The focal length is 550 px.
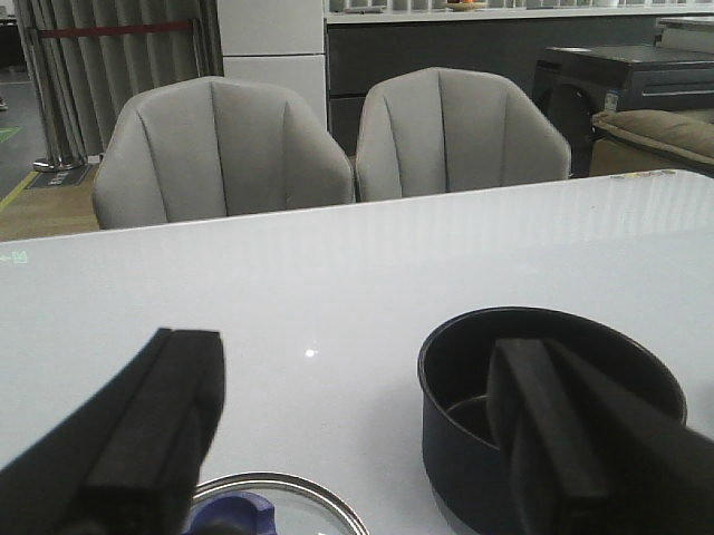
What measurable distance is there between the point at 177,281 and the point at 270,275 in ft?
0.377

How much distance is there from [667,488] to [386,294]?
0.585 meters

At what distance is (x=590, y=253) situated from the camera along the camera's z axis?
745 mm

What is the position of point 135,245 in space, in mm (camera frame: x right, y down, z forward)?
(-317, 4, 785)

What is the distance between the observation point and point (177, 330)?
0.341 ft

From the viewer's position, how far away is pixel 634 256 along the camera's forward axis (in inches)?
28.84

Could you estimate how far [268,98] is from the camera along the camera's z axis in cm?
114.3

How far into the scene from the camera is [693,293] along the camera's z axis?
0.646m

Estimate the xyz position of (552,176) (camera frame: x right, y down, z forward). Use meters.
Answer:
(0.425, -0.144, 1.198)

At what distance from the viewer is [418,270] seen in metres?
0.709

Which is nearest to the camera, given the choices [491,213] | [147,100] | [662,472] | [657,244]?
[662,472]

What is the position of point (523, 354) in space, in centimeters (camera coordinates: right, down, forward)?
(3.1, 2.1, 10.1)

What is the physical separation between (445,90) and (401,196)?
26.8cm

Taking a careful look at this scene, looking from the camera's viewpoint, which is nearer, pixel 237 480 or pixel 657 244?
pixel 237 480

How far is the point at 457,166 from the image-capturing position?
1.269 m

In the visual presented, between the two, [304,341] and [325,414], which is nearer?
[325,414]

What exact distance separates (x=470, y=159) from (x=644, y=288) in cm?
65.6

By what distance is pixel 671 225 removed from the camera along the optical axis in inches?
32.53

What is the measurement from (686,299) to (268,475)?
511 millimetres

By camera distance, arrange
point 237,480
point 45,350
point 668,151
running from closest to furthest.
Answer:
point 237,480 < point 45,350 < point 668,151

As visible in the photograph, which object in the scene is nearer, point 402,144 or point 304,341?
point 304,341

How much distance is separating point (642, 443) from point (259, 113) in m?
1.129

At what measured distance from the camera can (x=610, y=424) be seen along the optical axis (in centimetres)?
7.9
